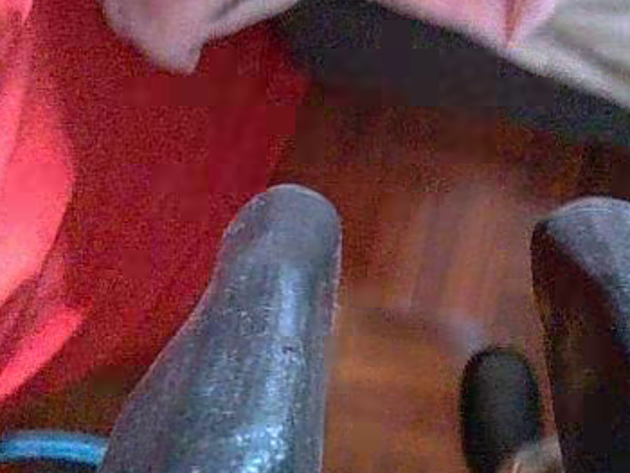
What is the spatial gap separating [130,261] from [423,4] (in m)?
0.26

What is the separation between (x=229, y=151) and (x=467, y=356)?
0.972 ft

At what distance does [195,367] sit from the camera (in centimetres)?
6.5

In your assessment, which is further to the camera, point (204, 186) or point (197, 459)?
point (204, 186)

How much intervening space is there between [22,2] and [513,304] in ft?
1.71

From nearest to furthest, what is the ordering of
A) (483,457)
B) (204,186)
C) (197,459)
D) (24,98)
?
(197,459) < (24,98) < (204,186) < (483,457)

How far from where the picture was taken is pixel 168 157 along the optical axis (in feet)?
1.49

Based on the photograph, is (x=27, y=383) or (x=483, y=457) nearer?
(x=27, y=383)

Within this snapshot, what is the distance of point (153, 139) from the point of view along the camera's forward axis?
1.413 feet

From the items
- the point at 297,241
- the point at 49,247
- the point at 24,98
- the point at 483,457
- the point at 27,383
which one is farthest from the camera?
the point at 483,457

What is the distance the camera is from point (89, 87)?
0.36 metres

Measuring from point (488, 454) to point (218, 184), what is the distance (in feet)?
1.04

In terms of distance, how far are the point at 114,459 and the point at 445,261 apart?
0.63m

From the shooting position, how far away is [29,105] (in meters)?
0.32

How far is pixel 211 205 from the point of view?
0.55 meters

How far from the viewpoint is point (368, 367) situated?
68.1cm

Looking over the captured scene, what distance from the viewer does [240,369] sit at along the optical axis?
64 mm

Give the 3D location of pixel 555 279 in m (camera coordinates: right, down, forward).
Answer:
(0.031, 0.006, 0.093)

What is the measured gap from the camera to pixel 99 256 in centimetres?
41.8

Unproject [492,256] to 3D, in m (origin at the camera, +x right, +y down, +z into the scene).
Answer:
(0.166, 0.019, 0.670)

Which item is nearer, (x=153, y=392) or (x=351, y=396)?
(x=153, y=392)

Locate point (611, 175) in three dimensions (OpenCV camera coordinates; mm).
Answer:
(278, -57, 656)

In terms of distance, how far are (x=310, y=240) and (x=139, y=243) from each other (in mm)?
383
